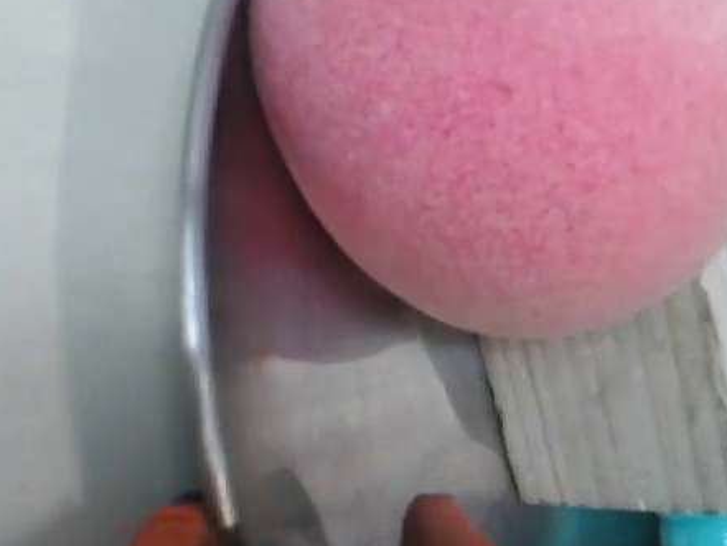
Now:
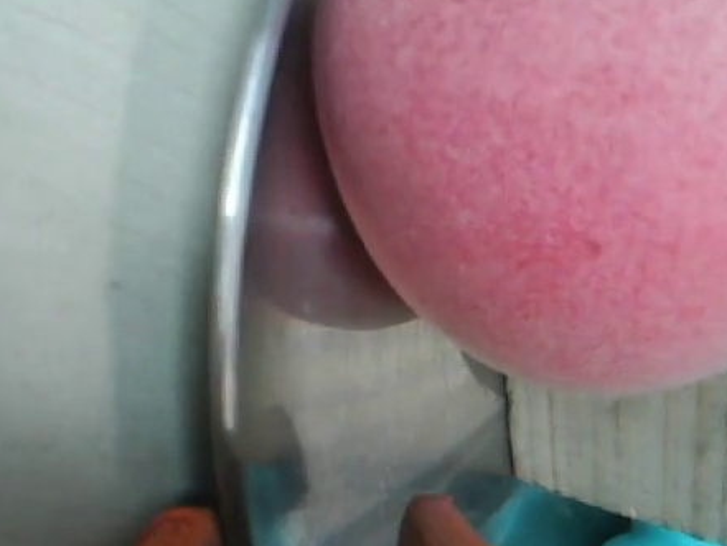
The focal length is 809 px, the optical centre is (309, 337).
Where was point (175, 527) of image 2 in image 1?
on the gripper
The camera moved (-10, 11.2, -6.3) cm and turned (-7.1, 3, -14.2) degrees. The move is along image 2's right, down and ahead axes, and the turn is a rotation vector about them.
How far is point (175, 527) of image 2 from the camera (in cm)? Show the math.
Same point in image 1: it moves with the camera, so can't triangulate
Depth ≈ 10.2 cm
